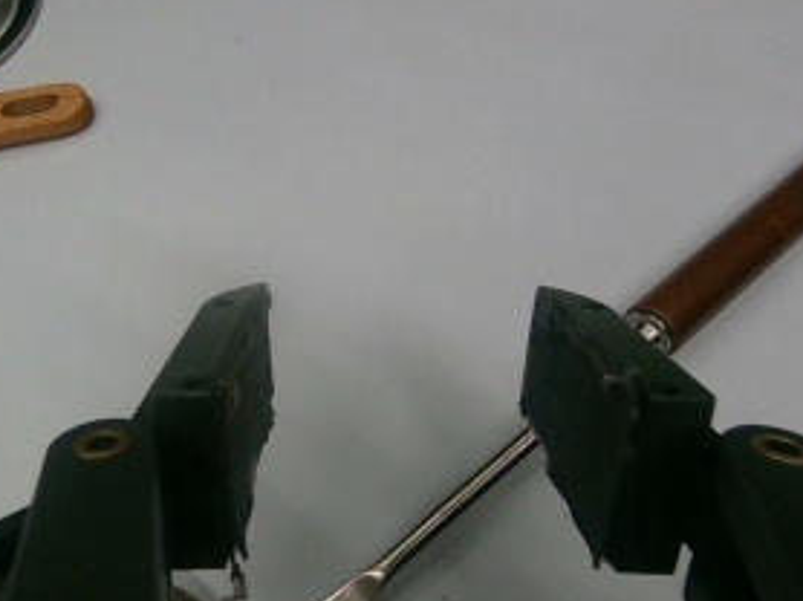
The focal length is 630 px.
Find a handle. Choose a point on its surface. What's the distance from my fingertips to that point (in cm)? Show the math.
Where the fingertips would meet: at (386, 345), depth ≈ 11.2 cm
Handle: at (735, 258), depth ≈ 18.5 cm
Forward = object depth - fingertip depth = 18.5 - 11.2 = 7.3 cm
Right of the fingertips ≈ 10.9 cm
Down from the fingertips ≈ -2.1 cm
Straight-line distance = √(forward² + right² + down²) = √(7.3² + 10.9² + (-2.1)²) = 13.3 cm
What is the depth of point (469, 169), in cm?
22.4
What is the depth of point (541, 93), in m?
0.25
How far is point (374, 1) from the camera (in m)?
0.28
